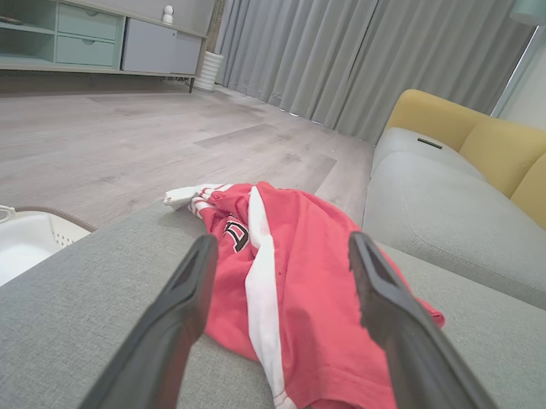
Between the point at (436, 112) and the point at (320, 91), the one more in the foreground is the point at (436, 112).
The z-distance from the camera to the point at (81, 113) is 6 ft.
The depth of the point at (367, 46) is 12 ft.
The point at (342, 112) is at a depth of 12 ft.
The difference in camera distance, the point at (333, 75) minus the point at (11, 327), is 11 ft.
The direct distance between the point at (81, 113) and the point at (436, 112) works out to 8 ft.
